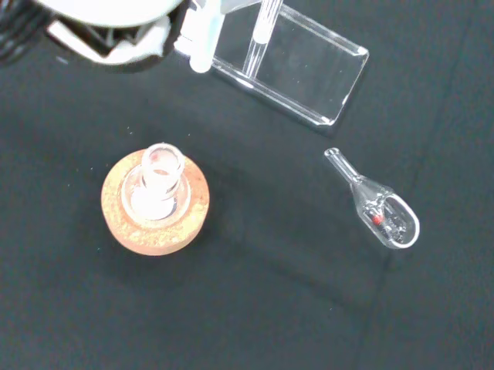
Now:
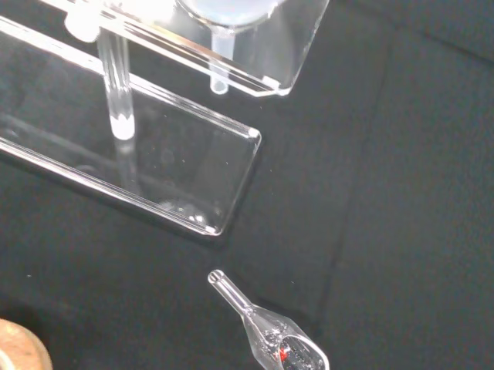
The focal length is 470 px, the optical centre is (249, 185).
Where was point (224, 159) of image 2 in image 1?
[337, 69]
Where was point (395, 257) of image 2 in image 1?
[476, 160]
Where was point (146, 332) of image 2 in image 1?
[275, 188]
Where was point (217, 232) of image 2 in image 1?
[330, 122]
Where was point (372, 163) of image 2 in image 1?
[460, 86]
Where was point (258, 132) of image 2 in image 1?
[366, 51]
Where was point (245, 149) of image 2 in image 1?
[354, 63]
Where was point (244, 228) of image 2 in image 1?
[352, 123]
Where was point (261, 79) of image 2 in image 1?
out of view
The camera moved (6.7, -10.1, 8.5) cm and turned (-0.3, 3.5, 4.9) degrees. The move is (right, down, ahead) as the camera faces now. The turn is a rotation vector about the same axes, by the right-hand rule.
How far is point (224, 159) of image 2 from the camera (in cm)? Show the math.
Match in image 1: (337, 69)
Lens distortion: small
With the camera's turn undone = (337, 69) rotated by (0.3, -3.5, -4.9) degrees = (298, 62)
Parallax in y = 62 - 159 = -97 px
Pixels from centre = 62 - 185 = -123 px
Depth = (focal length · move down - pixels from centre · move ahead) / parallax = (470 · (-10.1) - (-123) · 8.5) / (-97) = (-4747 - (-1045.5)) / (-97) = -3701.5 / (-97) = 38.2 cm
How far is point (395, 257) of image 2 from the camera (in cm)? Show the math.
Match in image 1: (476, 160)
Lens distortion: small
With the camera's turn undone = (476, 160) rotated by (0.3, -3.5, -4.9) degrees = (439, 141)
Parallax in y = 141 - 257 = -116 px
Pixels from centre = 141 - 185 = -44 px
Depth = (focal length · move down - pixels from centre · move ahead) / parallax = (470 · (-10.1) - (-44) · 8.5) / (-116) = (-4747 - (-374)) / (-116) = -4373 / (-116) = 37.7 cm
